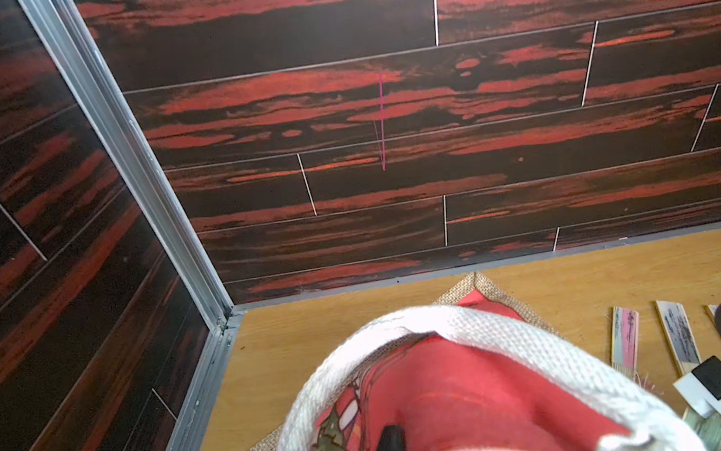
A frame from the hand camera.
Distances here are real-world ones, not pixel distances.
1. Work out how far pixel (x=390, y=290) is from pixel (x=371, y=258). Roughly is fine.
7 centimetres
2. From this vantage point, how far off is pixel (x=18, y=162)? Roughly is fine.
42 centimetres
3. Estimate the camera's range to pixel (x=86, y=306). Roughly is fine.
47 centimetres
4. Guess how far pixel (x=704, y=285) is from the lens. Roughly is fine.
52 centimetres
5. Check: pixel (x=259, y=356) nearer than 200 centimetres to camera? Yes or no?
yes
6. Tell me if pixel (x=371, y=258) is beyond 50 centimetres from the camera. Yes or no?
yes
